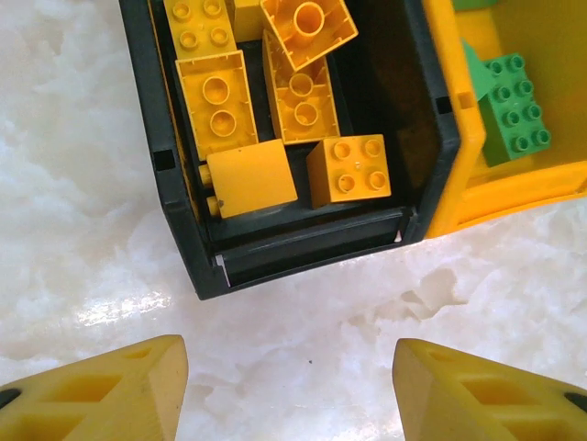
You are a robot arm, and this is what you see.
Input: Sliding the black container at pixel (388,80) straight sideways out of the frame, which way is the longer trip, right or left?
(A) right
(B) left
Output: (B)
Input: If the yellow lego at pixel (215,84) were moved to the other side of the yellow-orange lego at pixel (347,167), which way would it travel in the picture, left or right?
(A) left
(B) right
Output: (B)
